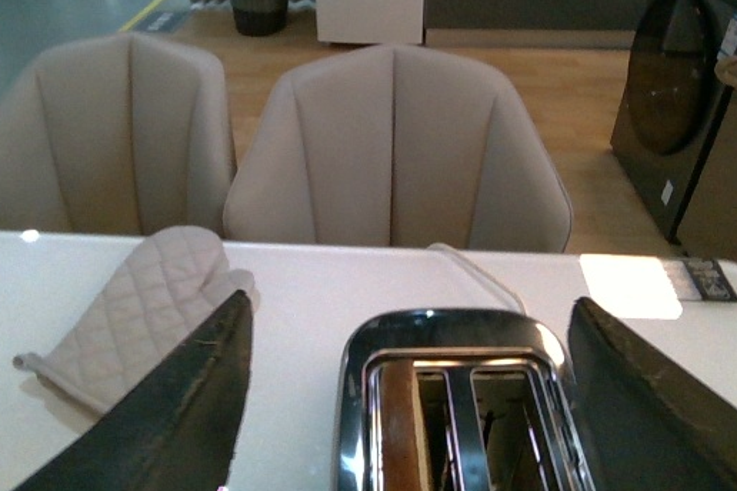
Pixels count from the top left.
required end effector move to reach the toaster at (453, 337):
right 4.9 centimeters, down 20.9 centimeters and forward 20.3 centimeters
